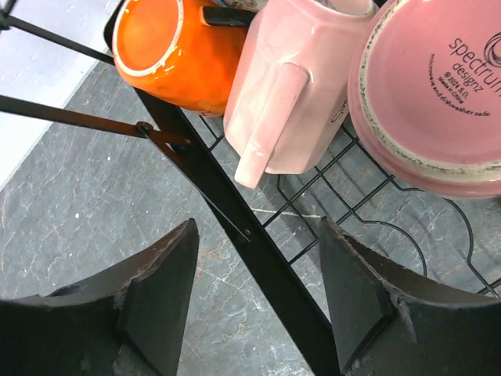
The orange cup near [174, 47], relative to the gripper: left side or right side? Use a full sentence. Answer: The side of the gripper that the orange cup near [174, 47] is on is the left.
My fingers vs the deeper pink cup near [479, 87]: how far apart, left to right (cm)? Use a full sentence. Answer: The side-to-side move that centers the gripper on the deeper pink cup near [479, 87] is 7.4 centimeters to the right.
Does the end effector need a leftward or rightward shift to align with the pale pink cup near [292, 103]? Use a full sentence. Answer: In the photo, the pale pink cup near [292, 103] is found to the right of the gripper.
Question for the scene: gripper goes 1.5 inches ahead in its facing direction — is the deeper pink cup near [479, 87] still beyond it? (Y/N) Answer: N
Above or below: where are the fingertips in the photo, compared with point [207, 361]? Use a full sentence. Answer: The fingertips appear above point [207, 361] in the photo.
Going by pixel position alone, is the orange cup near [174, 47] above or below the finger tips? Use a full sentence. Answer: In the picture, the orange cup near [174, 47] is above the finger tips.
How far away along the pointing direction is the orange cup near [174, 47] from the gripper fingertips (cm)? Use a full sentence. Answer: The fingertips would draw level with the orange cup near [174, 47] after a forward move of 13.2 centimeters.
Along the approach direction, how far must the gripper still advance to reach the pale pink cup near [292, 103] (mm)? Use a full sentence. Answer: Only counting the approach direction, the pale pink cup near [292, 103] is forward of the fingertip plane by 72 millimeters.
